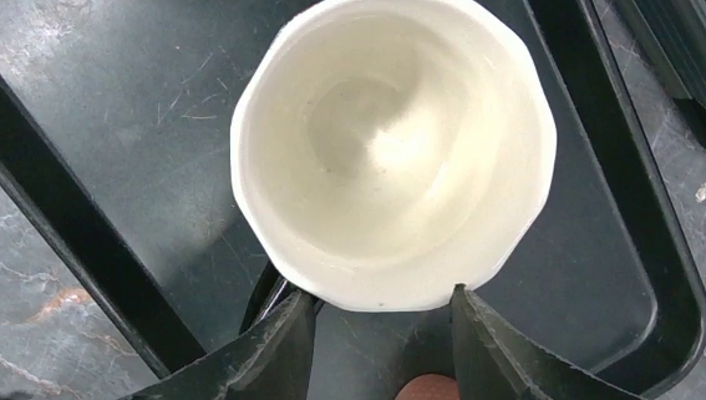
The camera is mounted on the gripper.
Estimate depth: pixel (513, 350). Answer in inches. 3.7 inches.
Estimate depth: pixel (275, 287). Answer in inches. 10.0 inches.
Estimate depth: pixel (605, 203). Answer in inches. 10.5 inches.
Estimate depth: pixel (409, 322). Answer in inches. 10.5 inches.
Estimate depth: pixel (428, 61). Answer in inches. 6.0 inches.
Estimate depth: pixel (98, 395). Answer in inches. 10.1 inches.
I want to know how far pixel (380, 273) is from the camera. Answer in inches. 6.0 inches.
